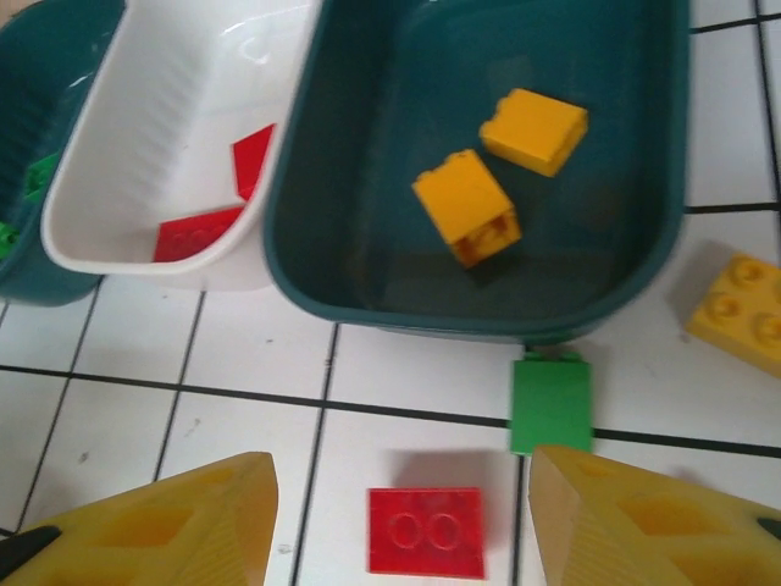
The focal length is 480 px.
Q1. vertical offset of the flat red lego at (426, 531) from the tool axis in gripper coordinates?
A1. down: 4 inches

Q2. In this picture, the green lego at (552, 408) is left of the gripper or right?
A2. right

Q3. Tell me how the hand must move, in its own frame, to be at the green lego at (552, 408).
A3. right: 2 inches, then down: 2 inches, then forward: 3 inches

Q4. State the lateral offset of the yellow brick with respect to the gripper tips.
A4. right: 5 inches

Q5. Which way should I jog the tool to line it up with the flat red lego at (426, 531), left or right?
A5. right

